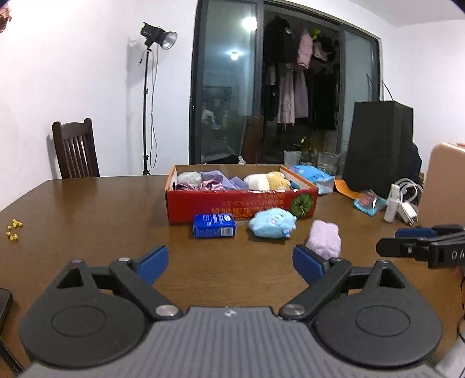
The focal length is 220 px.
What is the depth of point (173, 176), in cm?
50.1
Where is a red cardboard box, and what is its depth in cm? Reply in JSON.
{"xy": [241, 205], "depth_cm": 42.0}
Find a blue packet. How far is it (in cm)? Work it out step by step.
Position in the image: (215, 225)
Edge pixels: (193, 226), (236, 225)
Apparent span = √((236 - 193)² + (226 - 225)²) = 43 px
Real span ≈ 7.4 cm
Distance = focal length · real span / apparent span = 220 · 7.4 / 43 = 37.9 cm
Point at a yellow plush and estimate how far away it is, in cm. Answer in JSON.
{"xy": [277, 180], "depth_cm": 55.7}
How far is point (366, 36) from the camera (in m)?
1.746
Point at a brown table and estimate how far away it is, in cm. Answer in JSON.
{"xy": [87, 215], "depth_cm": 41.7}
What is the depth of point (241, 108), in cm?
201.3
